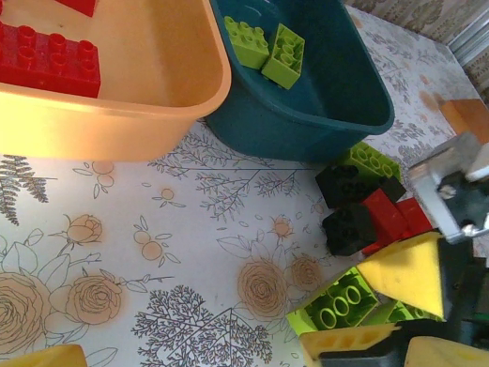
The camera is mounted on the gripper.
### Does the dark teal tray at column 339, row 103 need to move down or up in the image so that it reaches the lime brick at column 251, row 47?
up

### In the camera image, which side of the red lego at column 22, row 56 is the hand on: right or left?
right

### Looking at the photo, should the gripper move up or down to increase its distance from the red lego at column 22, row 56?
down

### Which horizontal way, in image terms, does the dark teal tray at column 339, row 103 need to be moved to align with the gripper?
left

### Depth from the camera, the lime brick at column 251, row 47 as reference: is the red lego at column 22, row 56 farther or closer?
closer

